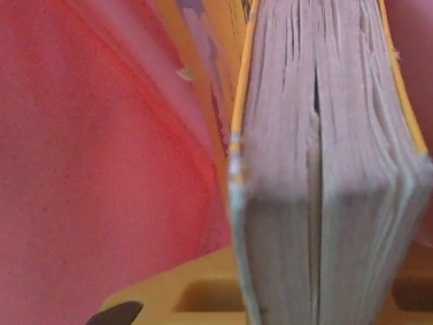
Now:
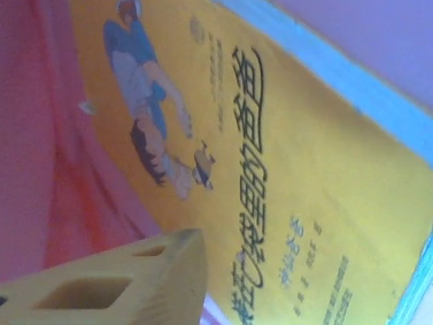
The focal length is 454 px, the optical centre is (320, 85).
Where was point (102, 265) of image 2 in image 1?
on the gripper
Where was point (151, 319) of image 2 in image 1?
on the gripper
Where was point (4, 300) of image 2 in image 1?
on the gripper
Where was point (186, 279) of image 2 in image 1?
on the gripper
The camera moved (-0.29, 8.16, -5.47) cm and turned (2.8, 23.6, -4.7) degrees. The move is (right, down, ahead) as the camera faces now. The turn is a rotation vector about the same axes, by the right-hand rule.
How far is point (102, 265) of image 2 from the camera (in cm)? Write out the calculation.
In image 1: it moves with the camera, so can't triangulate
Depth ~ 7.3 cm
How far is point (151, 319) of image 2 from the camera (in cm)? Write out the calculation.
In image 1: it moves with the camera, so can't triangulate
Depth ~ 6.6 cm
